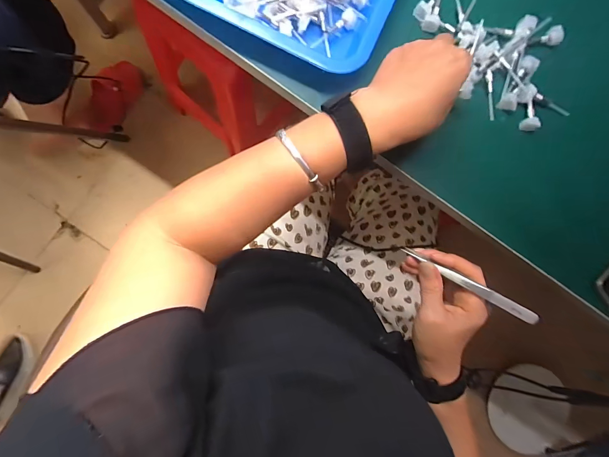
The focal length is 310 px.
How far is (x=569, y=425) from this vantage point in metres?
0.853

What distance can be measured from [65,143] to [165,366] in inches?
41.65

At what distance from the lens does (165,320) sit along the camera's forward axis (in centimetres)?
19.4

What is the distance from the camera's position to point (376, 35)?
0.317m

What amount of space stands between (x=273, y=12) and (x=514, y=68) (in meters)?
0.276

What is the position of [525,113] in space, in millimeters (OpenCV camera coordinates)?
(251, -130, 352)

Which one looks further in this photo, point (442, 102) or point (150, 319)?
point (442, 102)

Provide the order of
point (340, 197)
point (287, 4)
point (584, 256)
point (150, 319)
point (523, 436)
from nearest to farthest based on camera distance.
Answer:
point (150, 319) < point (287, 4) < point (584, 256) < point (340, 197) < point (523, 436)

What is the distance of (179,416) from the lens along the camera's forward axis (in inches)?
6.86

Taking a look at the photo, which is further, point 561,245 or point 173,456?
point 561,245

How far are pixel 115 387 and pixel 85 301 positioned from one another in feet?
0.257

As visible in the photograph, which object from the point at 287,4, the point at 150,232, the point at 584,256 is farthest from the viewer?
the point at 584,256

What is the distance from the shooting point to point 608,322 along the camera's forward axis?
362mm

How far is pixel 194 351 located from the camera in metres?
0.207

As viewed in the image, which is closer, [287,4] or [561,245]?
[287,4]

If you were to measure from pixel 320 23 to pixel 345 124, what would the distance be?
16.3cm

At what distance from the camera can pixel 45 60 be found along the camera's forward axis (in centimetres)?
64.5

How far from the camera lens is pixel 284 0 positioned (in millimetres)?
320

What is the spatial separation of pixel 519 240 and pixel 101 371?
0.555m

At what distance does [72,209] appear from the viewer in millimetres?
980

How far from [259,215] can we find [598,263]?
1.316 feet

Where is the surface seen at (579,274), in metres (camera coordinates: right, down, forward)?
(0.361, 0.060, 0.408)

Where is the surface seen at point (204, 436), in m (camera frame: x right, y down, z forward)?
(-0.059, 0.123, 0.183)
